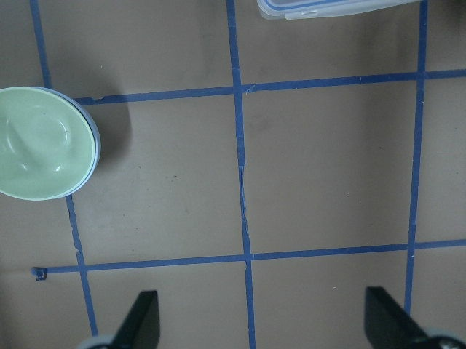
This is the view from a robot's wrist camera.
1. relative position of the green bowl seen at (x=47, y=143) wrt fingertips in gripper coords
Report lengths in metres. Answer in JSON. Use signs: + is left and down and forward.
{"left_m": 0.256, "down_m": -0.067, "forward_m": 0.289}
